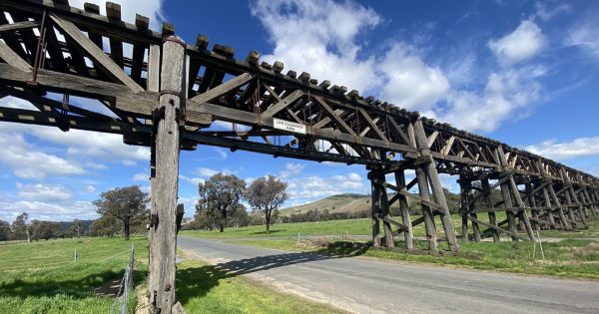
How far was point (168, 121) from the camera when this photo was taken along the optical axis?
6488 millimetres

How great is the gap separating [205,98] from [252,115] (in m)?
1.43

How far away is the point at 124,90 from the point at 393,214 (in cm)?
7272

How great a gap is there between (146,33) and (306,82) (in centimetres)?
512

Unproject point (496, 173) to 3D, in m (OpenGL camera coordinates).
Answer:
(12.46, -1.07, -19.34)

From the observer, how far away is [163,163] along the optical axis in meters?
6.22

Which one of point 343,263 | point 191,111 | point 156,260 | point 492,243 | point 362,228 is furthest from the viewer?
point 362,228

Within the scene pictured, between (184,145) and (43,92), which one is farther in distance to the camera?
(184,145)

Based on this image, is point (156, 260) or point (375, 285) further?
point (375, 285)

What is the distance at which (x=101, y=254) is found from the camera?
2573 cm

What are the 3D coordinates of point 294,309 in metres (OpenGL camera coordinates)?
(-0.12, -3.22, -6.46)

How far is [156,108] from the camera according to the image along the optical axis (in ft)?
21.8

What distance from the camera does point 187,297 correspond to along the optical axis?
7.33m

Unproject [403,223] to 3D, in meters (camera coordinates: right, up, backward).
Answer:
(4.83, -3.10, -14.17)

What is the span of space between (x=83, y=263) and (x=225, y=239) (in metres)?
25.3

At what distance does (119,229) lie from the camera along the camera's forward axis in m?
75.9

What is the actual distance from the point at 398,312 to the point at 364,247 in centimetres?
1069

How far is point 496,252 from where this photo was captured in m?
13.1

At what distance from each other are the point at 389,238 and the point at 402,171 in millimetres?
3305

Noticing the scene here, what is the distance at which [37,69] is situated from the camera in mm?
5629

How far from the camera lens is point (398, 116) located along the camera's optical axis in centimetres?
1400

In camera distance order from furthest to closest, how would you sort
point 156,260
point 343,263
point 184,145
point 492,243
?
point 492,243 > point 343,263 > point 184,145 > point 156,260

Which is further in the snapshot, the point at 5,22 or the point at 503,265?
the point at 503,265
